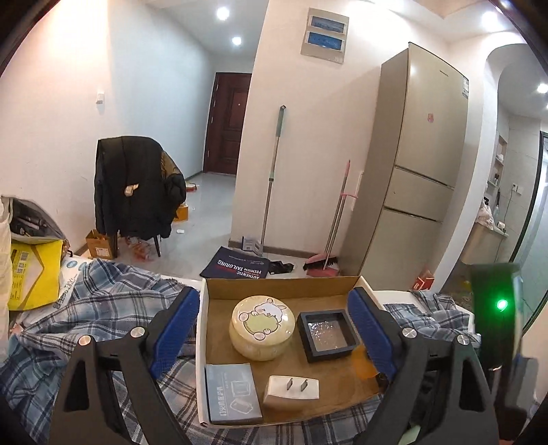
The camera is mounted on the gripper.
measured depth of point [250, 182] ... 156cm.
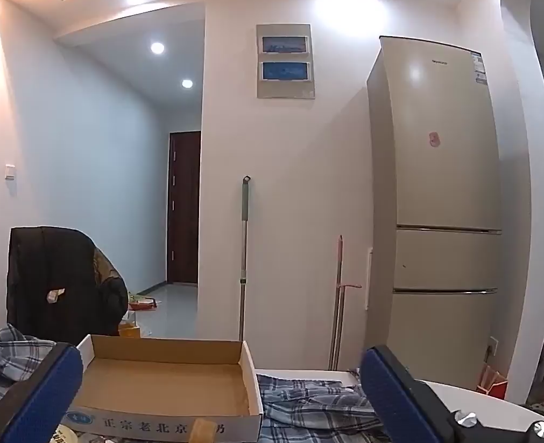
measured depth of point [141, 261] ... 373cm.
